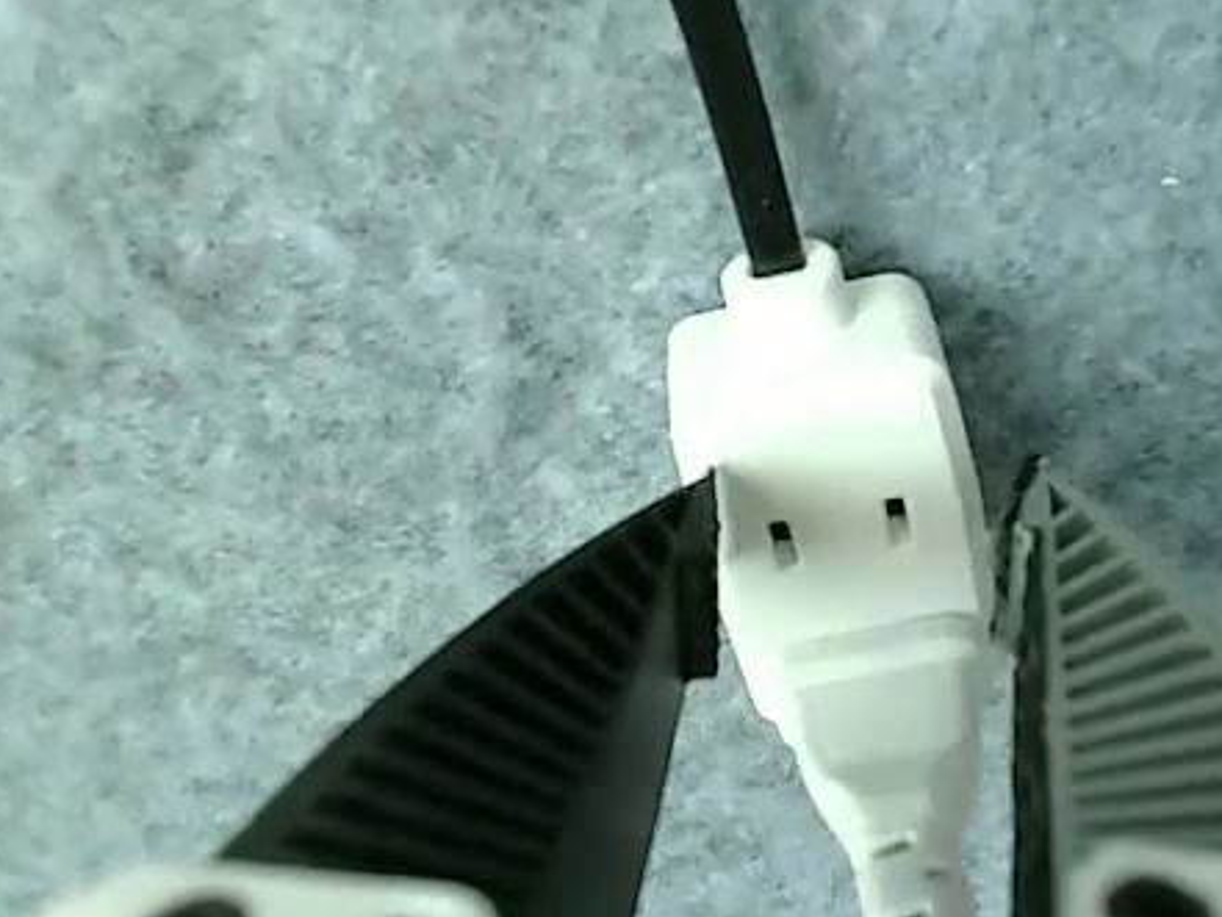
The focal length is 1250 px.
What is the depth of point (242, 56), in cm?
11.6
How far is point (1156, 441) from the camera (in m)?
0.146
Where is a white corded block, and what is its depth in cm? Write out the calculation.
Position in the image: (813, 397)
Endpoints: (739, 660), (989, 598)
Size in the image = √((989 - 739)² + (660 - 598)²) = 258 px
Actual size ≈ 2.6 cm
Distance from the camera = focal length · actual size / size in the image = 1250 · 2.6 / 258 = 12.6 cm
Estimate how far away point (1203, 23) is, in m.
0.116
